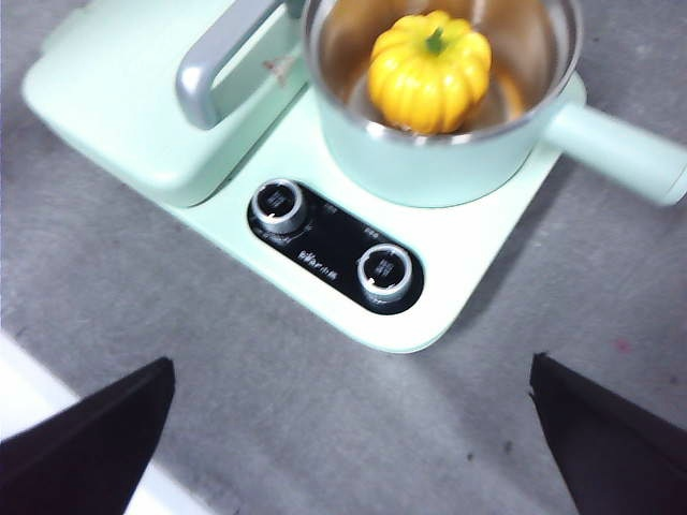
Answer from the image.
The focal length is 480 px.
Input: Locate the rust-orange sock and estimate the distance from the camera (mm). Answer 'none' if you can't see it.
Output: none
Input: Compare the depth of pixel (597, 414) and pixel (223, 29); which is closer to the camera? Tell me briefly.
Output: It looks like pixel (597, 414) is nearer.
